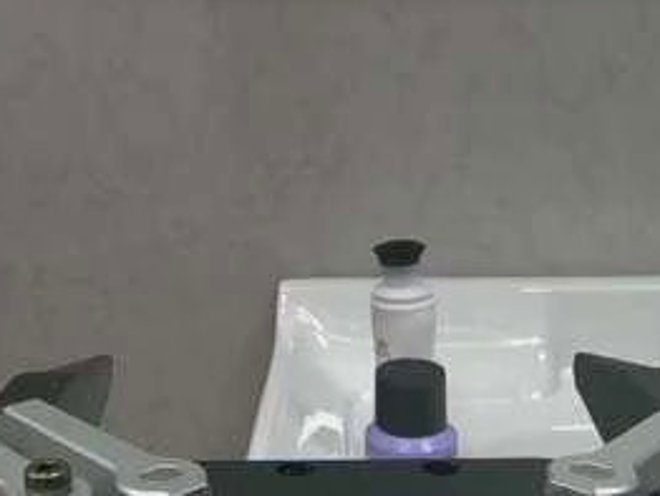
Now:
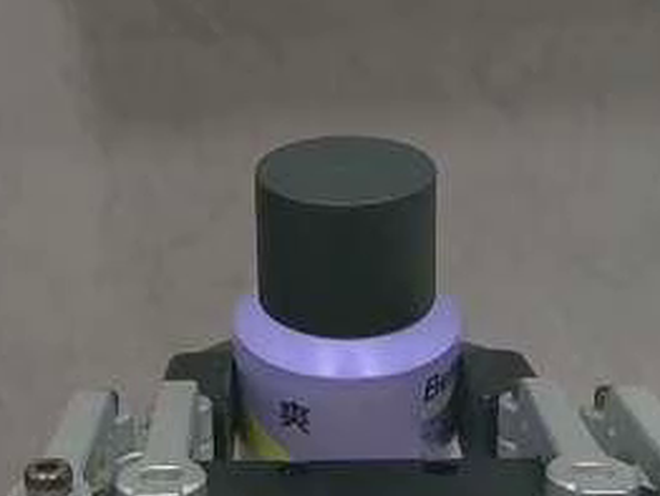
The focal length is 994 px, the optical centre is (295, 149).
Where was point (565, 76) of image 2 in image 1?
out of view
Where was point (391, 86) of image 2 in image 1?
out of view
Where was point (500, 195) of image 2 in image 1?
[494, 38]
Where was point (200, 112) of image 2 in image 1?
out of view
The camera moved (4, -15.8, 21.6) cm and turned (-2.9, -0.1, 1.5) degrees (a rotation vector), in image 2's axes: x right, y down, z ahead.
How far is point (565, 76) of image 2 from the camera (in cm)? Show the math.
Match in image 1: out of view, so can't triangulate
Estimated depth ≈ 54.8 cm
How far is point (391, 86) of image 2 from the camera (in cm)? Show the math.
Match in image 1: out of view, so can't triangulate
Estimated depth ≈ 55.4 cm
